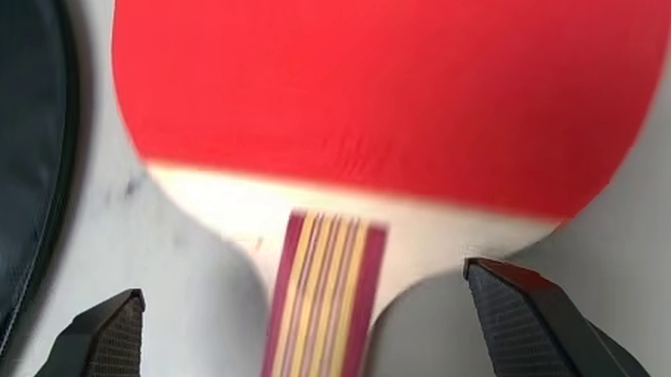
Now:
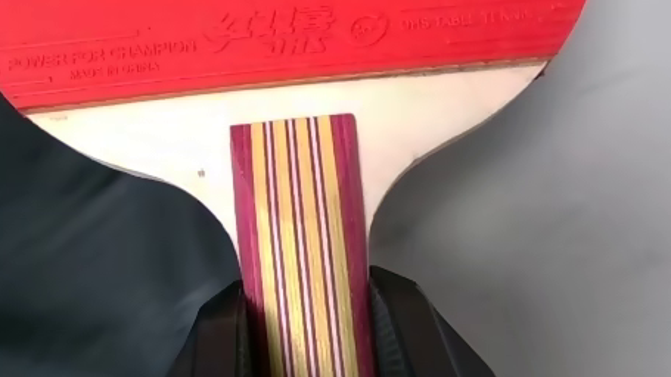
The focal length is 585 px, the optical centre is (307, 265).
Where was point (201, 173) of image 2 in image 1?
moved
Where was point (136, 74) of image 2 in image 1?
moved
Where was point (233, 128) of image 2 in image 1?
moved
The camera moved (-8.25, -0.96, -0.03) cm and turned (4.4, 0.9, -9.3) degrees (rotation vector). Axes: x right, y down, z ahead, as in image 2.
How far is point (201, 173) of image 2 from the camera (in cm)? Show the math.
Match in image 1: it moved, so can't triangulate
Depth ≈ 12.2 cm
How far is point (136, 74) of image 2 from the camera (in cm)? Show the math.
Match in image 1: it moved, so can't triangulate
Depth ≈ 11.9 cm
